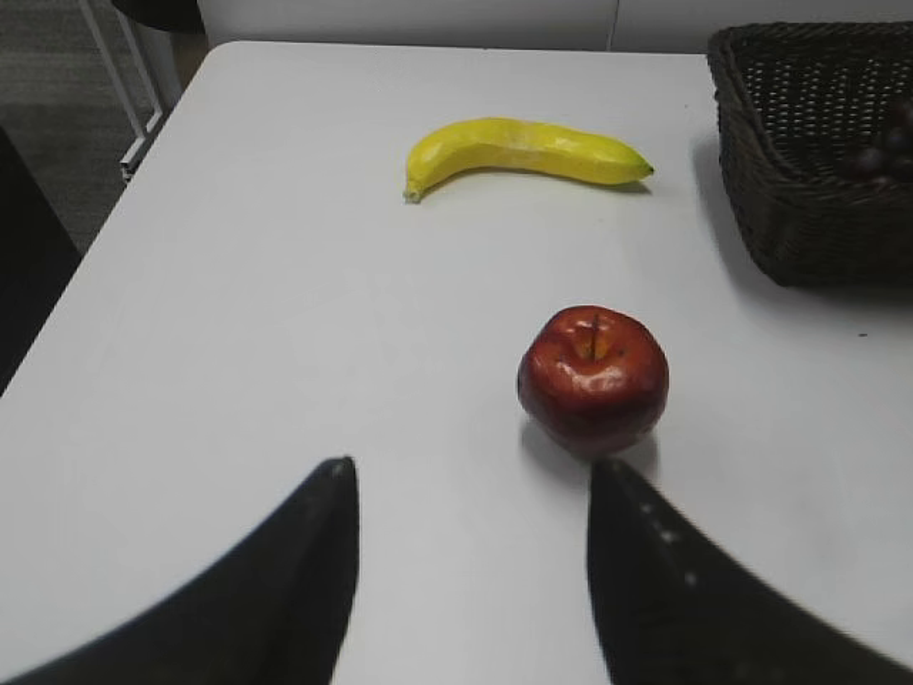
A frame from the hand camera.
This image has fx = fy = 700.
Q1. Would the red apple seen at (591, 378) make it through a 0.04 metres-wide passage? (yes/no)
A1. no

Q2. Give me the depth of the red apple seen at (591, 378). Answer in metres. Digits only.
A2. 0.32

